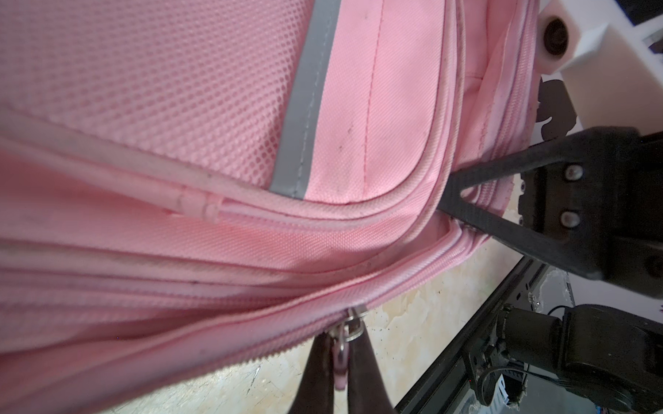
Is the gap between the camera and pixel (517,45) smaller than 10 inches? Write 1 for yes and 0 for no. Answer: 1
Nearer to camera: pixel (434,72), or pixel (458,221)? Answer in a sentence. Answer: The closer one is pixel (434,72).
How far is pixel (494,217) from me, looking through this camera? I need it in inches. Tell me briefly. Answer: Around 5.0 inches.
Give the range difference of pixel (396,229) relative to pixel (335,366). I need it in inches. Answer in a sentence. Answer: It's 1.1 inches deeper.
